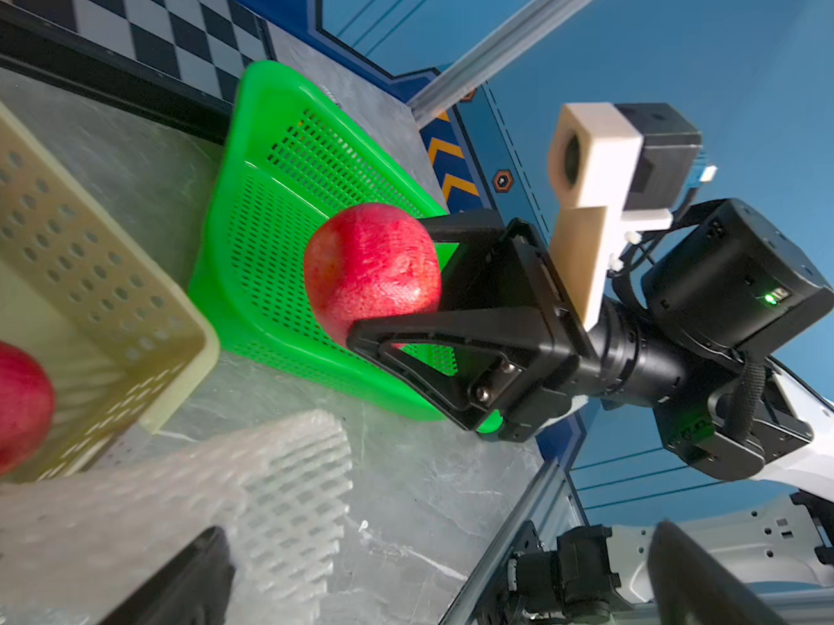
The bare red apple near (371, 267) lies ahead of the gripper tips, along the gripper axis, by 3.8 inches.
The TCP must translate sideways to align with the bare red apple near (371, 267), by 1.1 inches to the left.
